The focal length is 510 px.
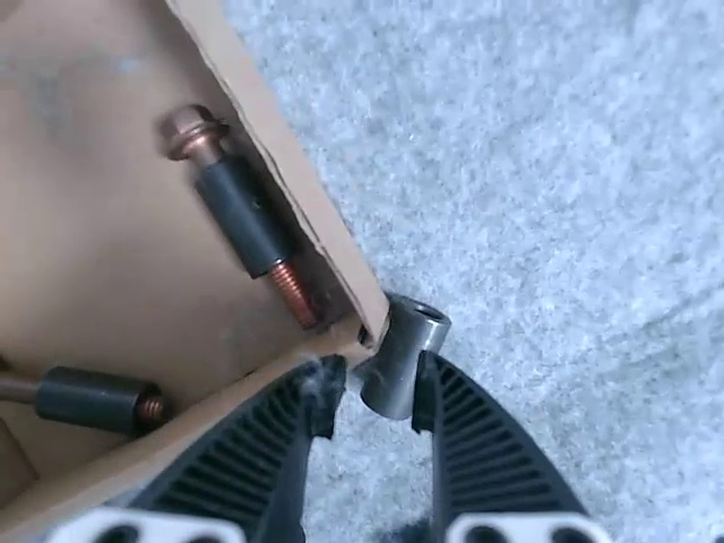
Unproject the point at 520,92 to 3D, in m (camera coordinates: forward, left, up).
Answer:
(0.127, -0.037, 0.045)

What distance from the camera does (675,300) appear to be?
13.5 cm

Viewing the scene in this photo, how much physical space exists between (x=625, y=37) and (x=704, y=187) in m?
0.042

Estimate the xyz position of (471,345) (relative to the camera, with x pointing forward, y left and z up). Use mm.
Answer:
(143, -27, -21)

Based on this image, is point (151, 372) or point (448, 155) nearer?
point (448, 155)

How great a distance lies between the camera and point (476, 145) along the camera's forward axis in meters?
0.132

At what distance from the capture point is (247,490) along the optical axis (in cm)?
8.4

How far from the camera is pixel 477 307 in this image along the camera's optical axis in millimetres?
141

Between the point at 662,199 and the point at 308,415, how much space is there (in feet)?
0.335

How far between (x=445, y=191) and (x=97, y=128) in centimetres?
9.6

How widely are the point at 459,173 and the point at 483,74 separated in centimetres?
2.5

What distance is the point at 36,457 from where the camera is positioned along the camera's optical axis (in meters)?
0.167

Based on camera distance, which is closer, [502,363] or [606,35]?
[606,35]

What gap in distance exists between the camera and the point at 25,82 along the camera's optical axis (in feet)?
0.453

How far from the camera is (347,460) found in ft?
0.503

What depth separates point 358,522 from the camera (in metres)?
0.158

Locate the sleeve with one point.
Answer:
[402, 356]
